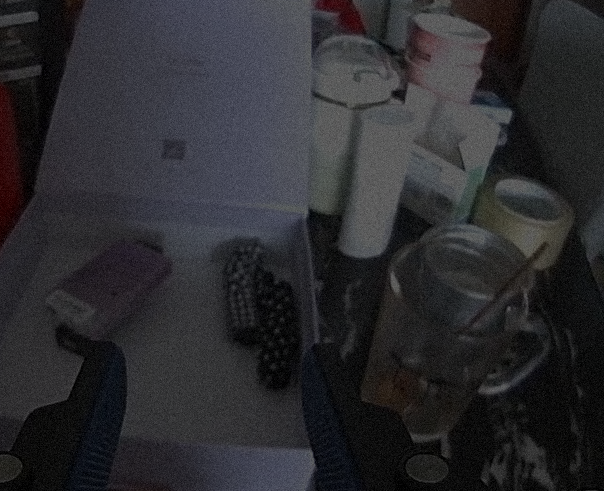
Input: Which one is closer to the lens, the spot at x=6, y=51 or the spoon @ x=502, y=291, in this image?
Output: the spoon @ x=502, y=291
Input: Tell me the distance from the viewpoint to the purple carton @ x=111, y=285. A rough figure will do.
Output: approx. 15 in
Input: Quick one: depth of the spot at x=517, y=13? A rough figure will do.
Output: approx. 139 in
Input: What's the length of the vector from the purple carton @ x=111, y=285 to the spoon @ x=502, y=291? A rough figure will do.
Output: approx. 10 in
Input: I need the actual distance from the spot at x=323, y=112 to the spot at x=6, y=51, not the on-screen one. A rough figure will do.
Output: approx. 11 in
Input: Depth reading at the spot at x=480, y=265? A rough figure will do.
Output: approx. 14 in
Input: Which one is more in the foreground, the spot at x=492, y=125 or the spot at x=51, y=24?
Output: the spot at x=51, y=24
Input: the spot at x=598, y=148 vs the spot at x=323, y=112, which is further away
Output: the spot at x=598, y=148
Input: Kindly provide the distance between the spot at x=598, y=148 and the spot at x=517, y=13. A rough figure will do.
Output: approx. 133 in
